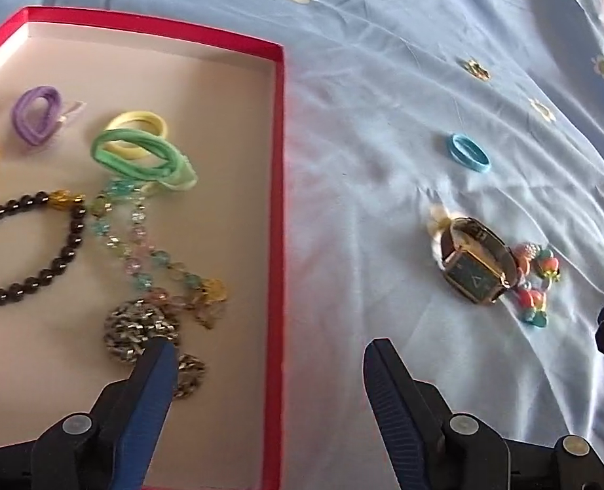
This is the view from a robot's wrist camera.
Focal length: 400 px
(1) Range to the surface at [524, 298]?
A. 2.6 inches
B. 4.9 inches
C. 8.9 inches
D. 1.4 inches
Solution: C. 8.9 inches
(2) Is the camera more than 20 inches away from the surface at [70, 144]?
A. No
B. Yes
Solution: A. No
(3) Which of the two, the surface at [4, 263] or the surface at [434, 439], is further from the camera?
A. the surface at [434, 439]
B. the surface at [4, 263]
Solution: B. the surface at [4, 263]
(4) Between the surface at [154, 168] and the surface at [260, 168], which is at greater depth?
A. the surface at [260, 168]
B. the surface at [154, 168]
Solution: A. the surface at [260, 168]
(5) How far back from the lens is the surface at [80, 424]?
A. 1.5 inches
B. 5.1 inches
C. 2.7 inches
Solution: C. 2.7 inches
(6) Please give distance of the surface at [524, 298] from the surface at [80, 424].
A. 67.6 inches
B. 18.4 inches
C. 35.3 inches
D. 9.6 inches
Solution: D. 9.6 inches
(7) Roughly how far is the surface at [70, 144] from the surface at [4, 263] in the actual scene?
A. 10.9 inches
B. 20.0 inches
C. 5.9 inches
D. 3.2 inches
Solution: D. 3.2 inches
